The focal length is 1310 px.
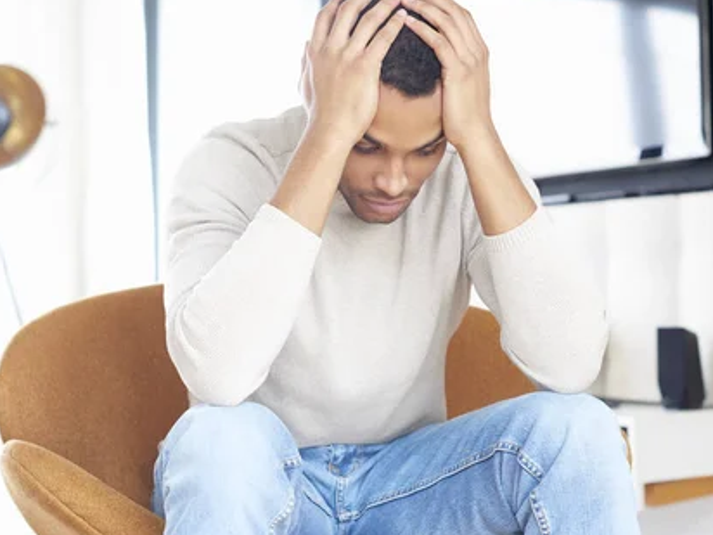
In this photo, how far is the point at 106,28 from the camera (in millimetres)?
6540

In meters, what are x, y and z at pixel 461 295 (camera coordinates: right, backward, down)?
(0.14, -1.72, 0.04)

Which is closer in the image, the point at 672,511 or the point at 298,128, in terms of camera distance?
the point at 298,128

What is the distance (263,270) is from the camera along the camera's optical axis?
1.40 m

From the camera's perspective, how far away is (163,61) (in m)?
6.36

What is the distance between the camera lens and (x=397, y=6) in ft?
4.95

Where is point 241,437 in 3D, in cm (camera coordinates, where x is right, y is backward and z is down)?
(-12, -134, 17)

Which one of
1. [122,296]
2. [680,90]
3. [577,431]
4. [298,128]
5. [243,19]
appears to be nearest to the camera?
[577,431]

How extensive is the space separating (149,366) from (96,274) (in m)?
4.59

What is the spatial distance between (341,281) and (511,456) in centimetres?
35

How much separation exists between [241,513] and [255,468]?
53mm

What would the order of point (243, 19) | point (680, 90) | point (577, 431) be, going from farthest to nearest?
point (243, 19) > point (680, 90) > point (577, 431)

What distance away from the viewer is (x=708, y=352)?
303cm

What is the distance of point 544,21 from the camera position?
11.6 feet

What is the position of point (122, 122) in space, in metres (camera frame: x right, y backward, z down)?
(-1.14, -6.40, -0.71)

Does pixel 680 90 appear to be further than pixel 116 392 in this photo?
Yes

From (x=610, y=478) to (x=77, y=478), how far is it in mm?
642

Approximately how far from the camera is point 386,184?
153 centimetres

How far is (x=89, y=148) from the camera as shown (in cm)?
668

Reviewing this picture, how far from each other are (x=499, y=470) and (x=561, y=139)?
2178 millimetres

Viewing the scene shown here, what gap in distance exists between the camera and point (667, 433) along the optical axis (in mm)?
2912

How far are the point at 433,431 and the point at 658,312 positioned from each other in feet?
5.68
